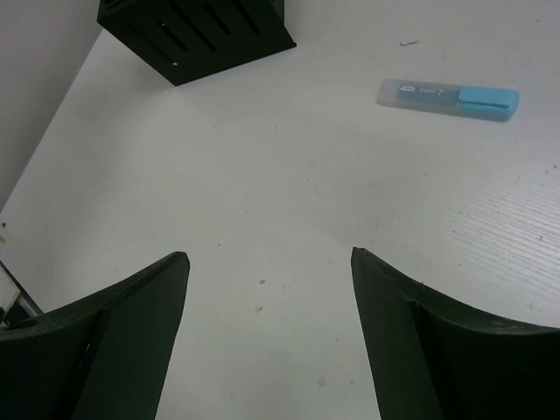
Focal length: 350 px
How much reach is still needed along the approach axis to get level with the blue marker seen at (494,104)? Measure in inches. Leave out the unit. 6.7
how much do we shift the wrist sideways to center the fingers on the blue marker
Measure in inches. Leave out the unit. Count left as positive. -7.2
